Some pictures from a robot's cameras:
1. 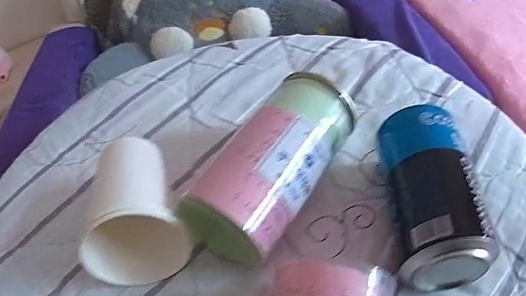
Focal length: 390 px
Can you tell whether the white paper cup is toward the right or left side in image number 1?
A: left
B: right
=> A
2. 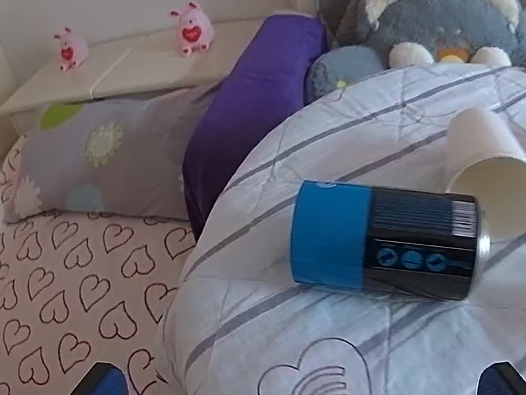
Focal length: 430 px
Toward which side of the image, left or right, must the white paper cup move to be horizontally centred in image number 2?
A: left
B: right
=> A
